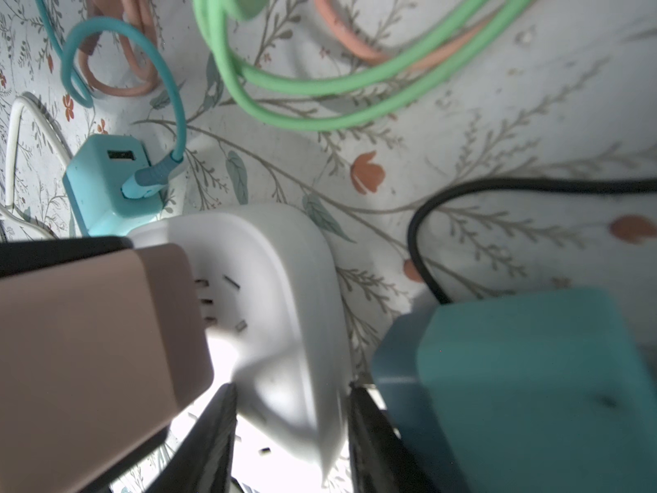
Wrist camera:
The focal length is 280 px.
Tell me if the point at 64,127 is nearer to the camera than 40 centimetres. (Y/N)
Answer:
Y
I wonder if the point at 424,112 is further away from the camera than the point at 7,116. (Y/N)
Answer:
N
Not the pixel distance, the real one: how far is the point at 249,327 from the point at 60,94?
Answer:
Estimated: 21.5 centimetres.
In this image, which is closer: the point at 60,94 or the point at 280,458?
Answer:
I'd say the point at 280,458.
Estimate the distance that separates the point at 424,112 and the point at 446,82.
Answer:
0.8 centimetres
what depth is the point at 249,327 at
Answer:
I'd estimate 8.2 centimetres.
